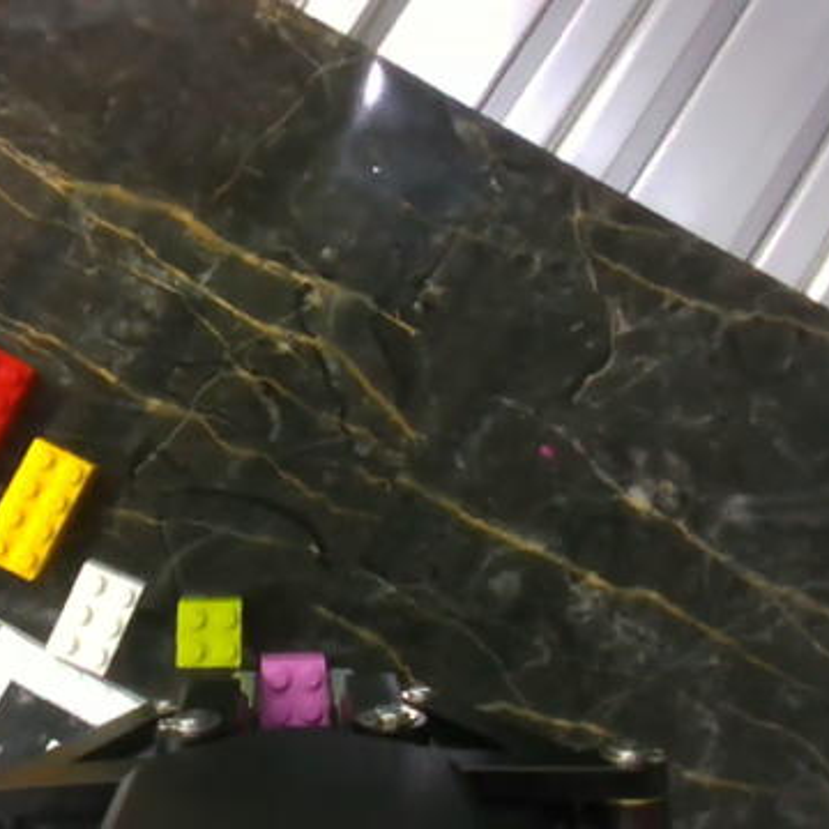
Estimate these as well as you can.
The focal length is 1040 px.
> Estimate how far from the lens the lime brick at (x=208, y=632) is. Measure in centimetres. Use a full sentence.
The lime brick at (x=208, y=632) is at a depth of 26.3 cm.
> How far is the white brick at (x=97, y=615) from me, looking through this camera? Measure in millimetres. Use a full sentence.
The z-distance from the camera to the white brick at (x=97, y=615) is 262 mm.
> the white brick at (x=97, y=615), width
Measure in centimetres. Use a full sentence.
The white brick at (x=97, y=615) is roughly 1.7 cm across.
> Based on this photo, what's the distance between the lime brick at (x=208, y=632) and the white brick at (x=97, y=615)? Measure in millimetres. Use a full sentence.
Measured in 3D, the distance from the lime brick at (x=208, y=632) to the white brick at (x=97, y=615) is 28 mm.
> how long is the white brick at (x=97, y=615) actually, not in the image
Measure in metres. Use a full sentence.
Judging from the image, the white brick at (x=97, y=615) is about 0.025 m long.
